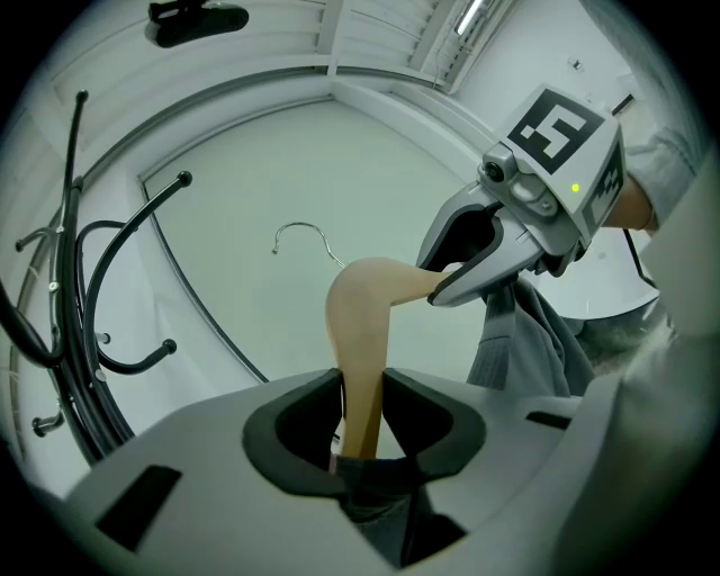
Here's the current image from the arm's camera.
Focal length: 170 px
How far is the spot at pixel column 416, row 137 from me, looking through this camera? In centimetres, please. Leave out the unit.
92.7

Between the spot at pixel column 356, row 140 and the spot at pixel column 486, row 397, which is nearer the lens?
spot at pixel column 486, row 397

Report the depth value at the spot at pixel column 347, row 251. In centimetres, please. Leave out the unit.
58.5

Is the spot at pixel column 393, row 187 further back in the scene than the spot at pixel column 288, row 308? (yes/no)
Yes.

